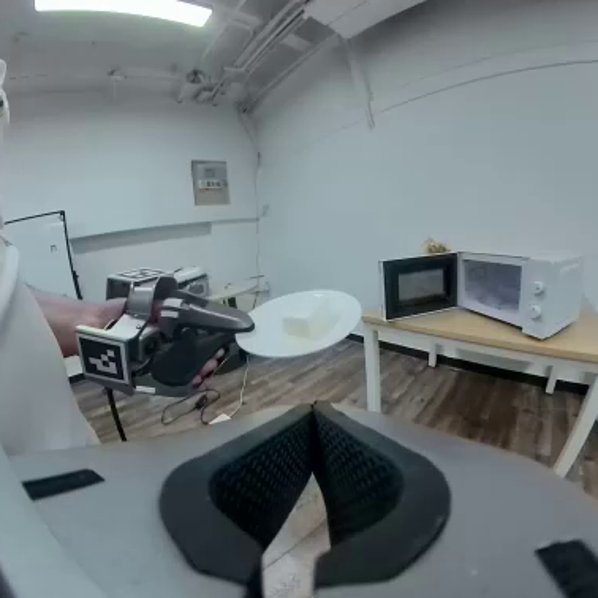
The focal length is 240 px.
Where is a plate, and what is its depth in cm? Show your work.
Location: (269, 339)
Edges: (236, 336), (361, 311)
Apparent size = sqrt((361 - 236)^2 + (336 - 311)^2) = 127 px
Physical size ≈ 14.9 cm
Depth = focal length * physical size / apparent size = 240 * 14.9 / 127 = 28.2 cm
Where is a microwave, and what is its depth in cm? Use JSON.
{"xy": [505, 291], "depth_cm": 70.7}
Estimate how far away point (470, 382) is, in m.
1.452
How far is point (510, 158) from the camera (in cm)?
114.1
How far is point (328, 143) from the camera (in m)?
2.172
